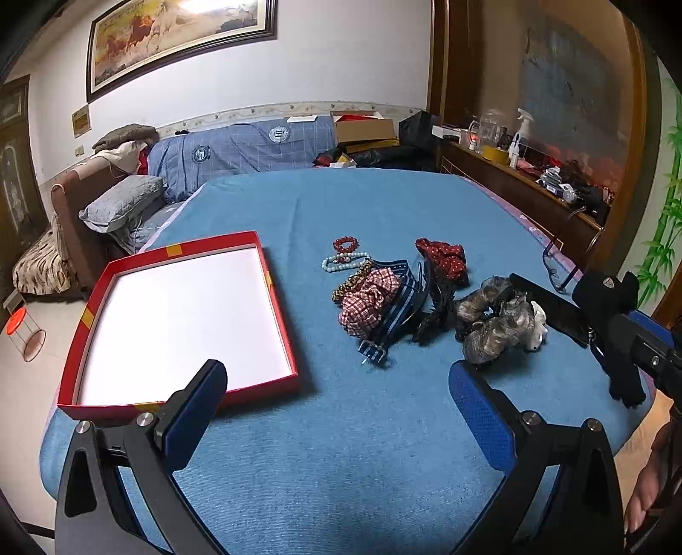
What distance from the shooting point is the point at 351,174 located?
0.723 metres

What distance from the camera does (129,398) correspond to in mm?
179

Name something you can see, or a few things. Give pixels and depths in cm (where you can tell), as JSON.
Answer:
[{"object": "wooden sideboard", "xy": [524, 188], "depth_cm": 65.6}, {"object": "red dotted scrunchie", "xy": [443, 258], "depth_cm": 35.2}, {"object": "pale bead bracelet", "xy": [343, 261]}, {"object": "red box", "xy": [282, 326], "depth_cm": 24.6}, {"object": "striped blue band", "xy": [399, 299]}, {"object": "sofa", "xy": [239, 147], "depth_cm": 150.9}]

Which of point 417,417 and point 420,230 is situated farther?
point 420,230

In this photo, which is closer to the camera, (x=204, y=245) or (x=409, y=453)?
(x=409, y=453)

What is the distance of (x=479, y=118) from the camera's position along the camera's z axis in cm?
113.1

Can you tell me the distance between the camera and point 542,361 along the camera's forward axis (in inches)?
9.38

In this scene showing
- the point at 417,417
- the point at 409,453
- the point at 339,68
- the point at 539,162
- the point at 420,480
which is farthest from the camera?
the point at 339,68

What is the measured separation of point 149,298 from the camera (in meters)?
0.290

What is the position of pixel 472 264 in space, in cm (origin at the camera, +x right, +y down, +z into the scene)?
(21.9, -3.6, 38.8)

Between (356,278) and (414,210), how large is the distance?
0.331 metres

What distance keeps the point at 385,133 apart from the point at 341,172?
2.709ft

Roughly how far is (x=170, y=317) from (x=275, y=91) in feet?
6.336

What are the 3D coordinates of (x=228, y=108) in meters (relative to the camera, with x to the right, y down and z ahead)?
(-0.841, -1.356, 1.528)

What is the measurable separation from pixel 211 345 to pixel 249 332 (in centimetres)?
4.5

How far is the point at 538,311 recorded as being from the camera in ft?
0.849

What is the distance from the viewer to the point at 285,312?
0.298 meters

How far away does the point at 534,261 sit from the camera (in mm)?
412
